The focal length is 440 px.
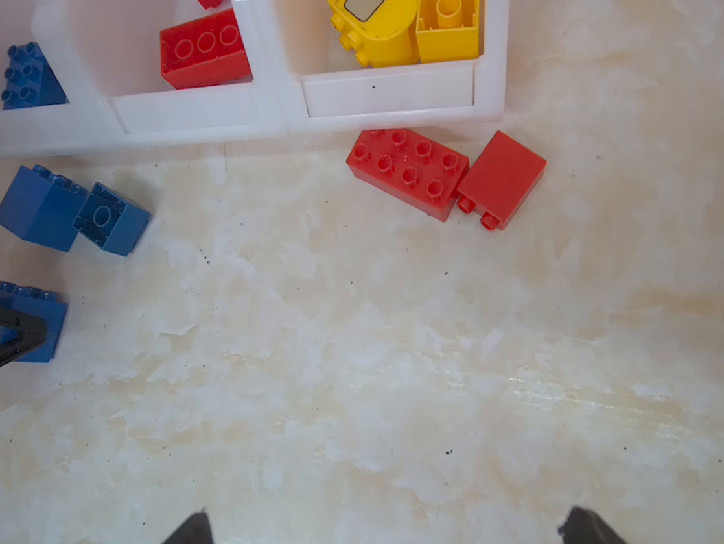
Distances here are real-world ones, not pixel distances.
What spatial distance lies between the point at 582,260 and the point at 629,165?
2.16 inches

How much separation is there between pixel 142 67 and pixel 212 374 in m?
0.192

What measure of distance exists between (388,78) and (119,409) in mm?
249

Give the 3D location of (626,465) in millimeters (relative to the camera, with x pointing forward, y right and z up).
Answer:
(203, 131, -89)

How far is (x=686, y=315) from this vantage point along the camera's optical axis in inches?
8.28

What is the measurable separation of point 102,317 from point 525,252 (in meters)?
0.275

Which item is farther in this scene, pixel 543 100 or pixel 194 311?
pixel 194 311

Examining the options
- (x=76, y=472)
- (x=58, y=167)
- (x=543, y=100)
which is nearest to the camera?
(x=543, y=100)

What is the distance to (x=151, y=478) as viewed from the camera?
0.876 feet

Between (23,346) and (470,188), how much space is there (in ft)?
0.931

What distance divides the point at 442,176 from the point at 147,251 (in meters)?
0.202

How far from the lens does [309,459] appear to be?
0.245 m

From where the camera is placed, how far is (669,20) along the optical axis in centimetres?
24.2

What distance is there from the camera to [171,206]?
0.305 meters

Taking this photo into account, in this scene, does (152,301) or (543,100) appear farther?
(152,301)

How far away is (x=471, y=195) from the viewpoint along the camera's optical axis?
0.236m

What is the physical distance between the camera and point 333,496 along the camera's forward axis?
237 mm

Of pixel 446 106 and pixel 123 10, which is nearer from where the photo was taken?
pixel 446 106

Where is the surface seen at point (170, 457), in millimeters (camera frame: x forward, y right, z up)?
(267, -116, -106)

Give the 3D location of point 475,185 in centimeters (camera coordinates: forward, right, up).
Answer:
(23.6, 6.2, 4.3)

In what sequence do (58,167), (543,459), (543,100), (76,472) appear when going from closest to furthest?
(543,459), (543,100), (76,472), (58,167)

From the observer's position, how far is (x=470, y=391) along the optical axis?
230 mm

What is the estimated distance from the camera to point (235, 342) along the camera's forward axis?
27.2 centimetres
